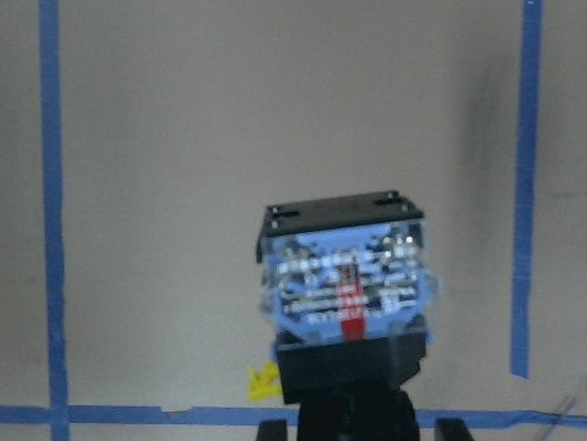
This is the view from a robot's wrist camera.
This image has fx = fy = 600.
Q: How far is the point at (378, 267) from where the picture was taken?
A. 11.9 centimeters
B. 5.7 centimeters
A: A
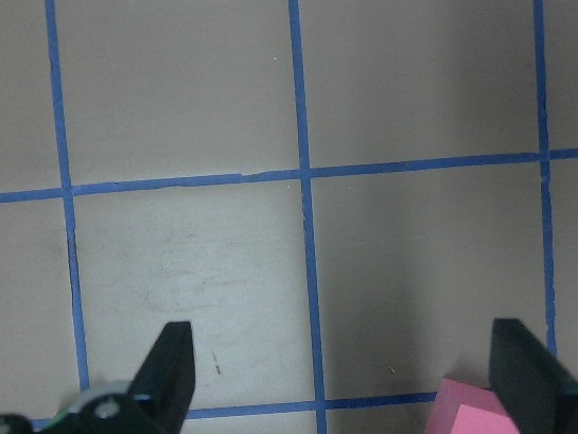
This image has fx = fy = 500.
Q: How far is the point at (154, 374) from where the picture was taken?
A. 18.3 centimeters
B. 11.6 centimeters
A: B
